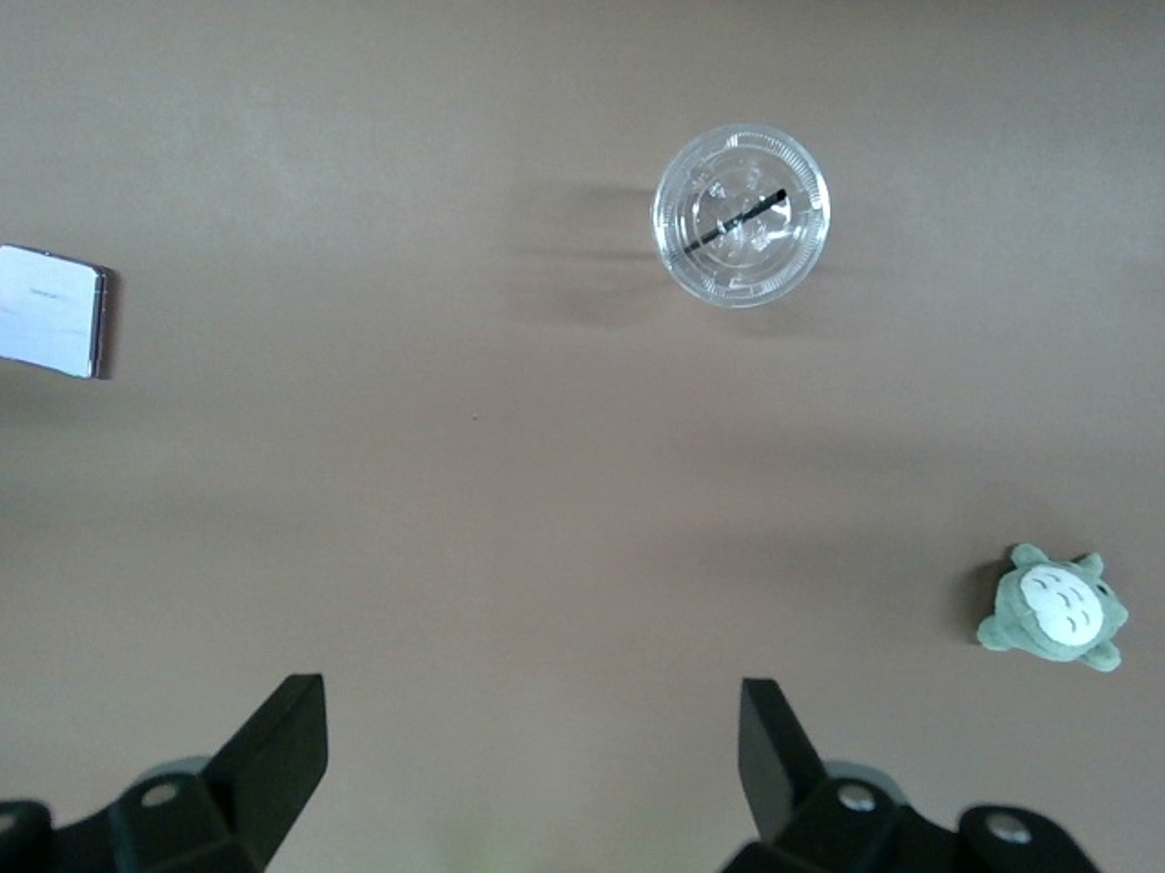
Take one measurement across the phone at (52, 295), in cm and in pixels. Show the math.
True span ≈ 8.5 cm
Opposite edges: (47, 368), (55, 255)
Apparent span = √((55 − 47)² + (368 − 255)²) = 113 px
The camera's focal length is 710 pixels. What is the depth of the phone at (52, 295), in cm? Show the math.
Depth = focal length × true span / apparent span = 710 × 8.5 / 113 = 53.4 cm
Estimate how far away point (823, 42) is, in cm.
49.9
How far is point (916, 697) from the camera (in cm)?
61.6
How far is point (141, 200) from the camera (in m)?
0.523
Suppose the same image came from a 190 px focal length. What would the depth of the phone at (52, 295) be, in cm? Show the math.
Depth = focal length × true span / apparent span = 190 × 8.5 / 113 = 14.3 cm
